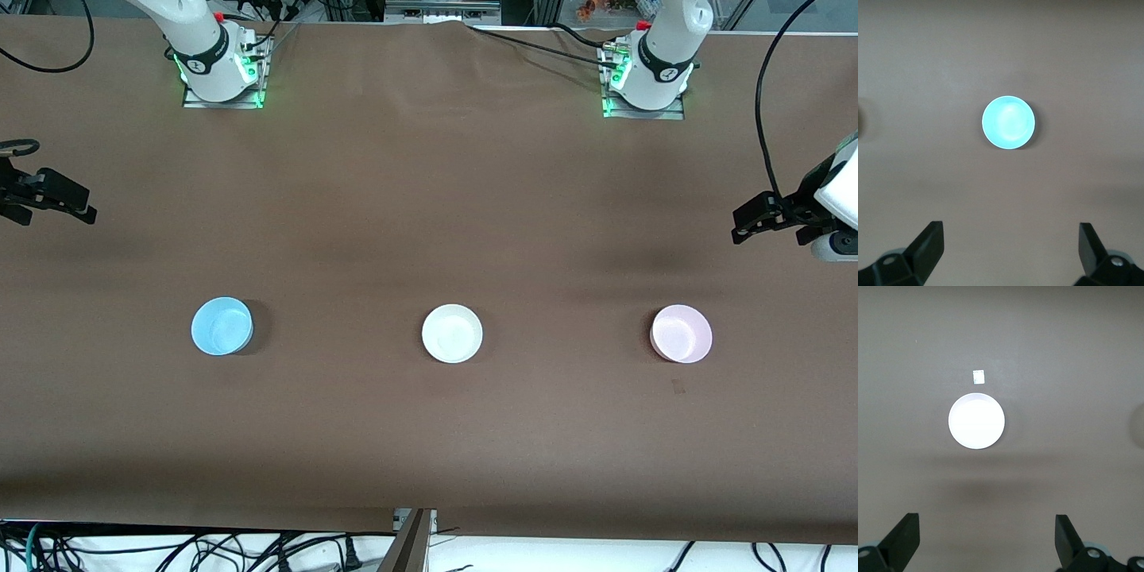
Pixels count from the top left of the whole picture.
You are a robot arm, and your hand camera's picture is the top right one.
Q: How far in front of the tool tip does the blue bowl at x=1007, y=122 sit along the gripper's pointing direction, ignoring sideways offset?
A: About 0.399 m, forward only.
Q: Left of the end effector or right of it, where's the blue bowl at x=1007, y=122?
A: Left, I think.
